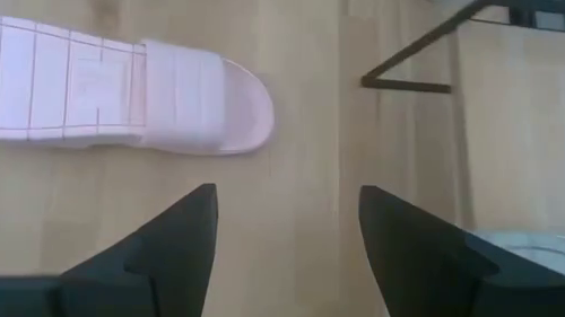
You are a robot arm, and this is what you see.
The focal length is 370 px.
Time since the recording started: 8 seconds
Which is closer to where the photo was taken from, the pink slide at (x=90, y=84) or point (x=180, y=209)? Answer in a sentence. Of the pink slide at (x=90, y=84) and point (x=180, y=209), nearest the camera position is point (x=180, y=209).
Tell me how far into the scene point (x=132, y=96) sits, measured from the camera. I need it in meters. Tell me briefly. From the lens, point (x=132, y=96) is about 0.293 m away.
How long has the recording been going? 8 seconds
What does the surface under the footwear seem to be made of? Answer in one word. Wood
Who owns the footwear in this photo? I can't tell who owns it from the photo.
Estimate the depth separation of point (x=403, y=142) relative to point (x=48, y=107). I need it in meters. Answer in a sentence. The depth of point (x=403, y=142) minus the depth of point (x=48, y=107) comes out to 0.153 m.
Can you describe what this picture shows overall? A pale pink slide sandal lies on a light wooden surface at the upper left, with thin dark lines across part of it. Two black gripper fingers reach in from the bottom, and a dark, angular frame piece is at the upper right. A pale, curved item is partly visible at the lower right edge.
